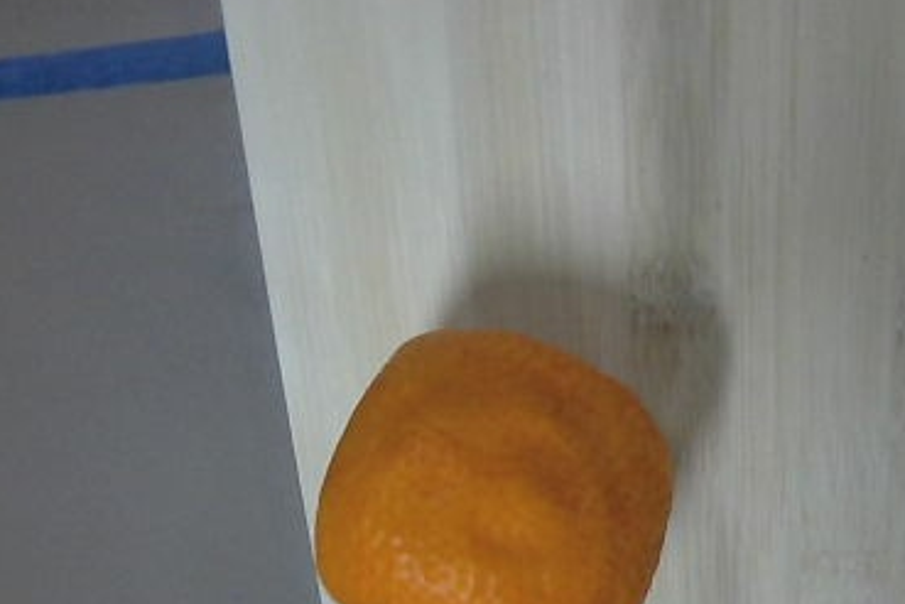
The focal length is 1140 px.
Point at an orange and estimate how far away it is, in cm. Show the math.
Location: (494, 504)
Endpoints: (344, 436), (650, 575)
Size in the image = sqrt((650 - 344)^2 + (575 - 436)^2) = 336 px
Physical size ≈ 6.7 cm
Distance = focal length * physical size / size in the image = 1140 * 6.7 / 336 = 22.7 cm
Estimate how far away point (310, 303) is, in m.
0.280
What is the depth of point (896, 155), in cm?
23.0
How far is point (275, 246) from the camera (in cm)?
27.6
